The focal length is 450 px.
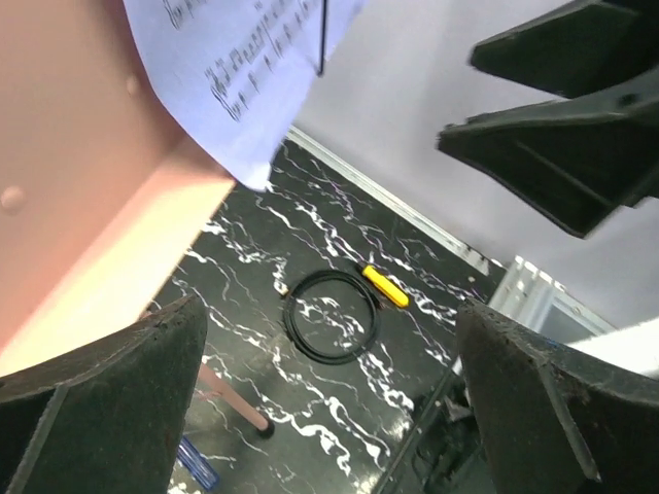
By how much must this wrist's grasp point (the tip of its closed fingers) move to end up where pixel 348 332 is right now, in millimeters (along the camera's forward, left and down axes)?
(501, -28, 106)

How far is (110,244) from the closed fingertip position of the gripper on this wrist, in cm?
10.7

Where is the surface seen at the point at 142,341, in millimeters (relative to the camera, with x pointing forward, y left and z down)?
(103, 43, 22)

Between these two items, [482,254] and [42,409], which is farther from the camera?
[482,254]

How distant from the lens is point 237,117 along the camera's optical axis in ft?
0.720

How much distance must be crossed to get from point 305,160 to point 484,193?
0.316 meters

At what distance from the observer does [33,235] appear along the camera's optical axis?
6.75 inches

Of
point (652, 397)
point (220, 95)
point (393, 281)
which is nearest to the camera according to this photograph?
point (652, 397)

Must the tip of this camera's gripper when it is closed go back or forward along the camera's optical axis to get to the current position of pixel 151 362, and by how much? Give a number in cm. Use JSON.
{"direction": "back", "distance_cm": 4.3}

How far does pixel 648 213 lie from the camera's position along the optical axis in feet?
1.952

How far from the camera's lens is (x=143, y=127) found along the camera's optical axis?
0.679ft

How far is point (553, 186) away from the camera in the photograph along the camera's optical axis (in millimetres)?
198

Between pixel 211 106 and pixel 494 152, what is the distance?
0.131 meters

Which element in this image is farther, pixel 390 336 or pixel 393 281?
pixel 393 281

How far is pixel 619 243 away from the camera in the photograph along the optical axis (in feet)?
2.127

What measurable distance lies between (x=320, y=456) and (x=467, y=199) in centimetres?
47.0

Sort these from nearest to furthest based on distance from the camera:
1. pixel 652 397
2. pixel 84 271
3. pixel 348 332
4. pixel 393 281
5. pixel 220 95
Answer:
1. pixel 652 397
2. pixel 84 271
3. pixel 220 95
4. pixel 348 332
5. pixel 393 281

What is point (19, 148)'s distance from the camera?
0.152 metres

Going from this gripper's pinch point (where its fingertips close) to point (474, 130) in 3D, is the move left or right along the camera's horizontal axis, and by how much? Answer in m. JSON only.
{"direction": "right", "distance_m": 0.064}

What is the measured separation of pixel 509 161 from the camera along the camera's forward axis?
7.87 inches

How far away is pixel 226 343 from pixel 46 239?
0.451 meters

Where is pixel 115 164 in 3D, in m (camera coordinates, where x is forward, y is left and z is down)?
(0.198, 0.094, -0.037)

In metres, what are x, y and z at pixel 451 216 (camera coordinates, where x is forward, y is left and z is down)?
(0.804, -0.222, -0.055)

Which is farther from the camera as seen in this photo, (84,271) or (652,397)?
(84,271)

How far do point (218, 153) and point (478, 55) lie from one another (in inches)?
5.98

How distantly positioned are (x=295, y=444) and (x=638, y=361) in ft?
1.299

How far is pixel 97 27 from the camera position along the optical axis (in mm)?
163
